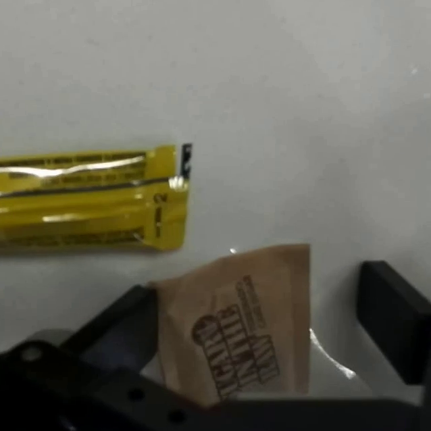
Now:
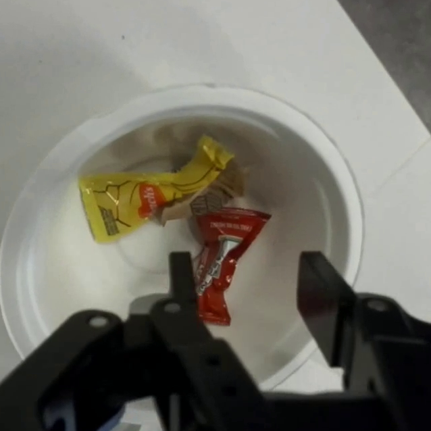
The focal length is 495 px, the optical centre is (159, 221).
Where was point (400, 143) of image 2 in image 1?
out of view
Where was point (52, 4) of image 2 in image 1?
out of view
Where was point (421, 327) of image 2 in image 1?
on the gripper
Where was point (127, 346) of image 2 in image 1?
on the gripper
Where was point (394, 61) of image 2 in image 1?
out of view
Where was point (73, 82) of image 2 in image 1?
out of view
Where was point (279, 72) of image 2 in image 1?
out of view
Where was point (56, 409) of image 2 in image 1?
on the gripper
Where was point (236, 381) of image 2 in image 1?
on the gripper
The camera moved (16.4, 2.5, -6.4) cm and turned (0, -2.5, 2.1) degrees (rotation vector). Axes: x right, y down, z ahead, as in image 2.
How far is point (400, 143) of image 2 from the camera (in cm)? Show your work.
Match in image 1: out of view, so can't triangulate
Estimated depth ≈ 26.1 cm
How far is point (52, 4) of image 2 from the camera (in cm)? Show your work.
Match in image 1: out of view, so can't triangulate
Estimated depth ≈ 20.2 cm
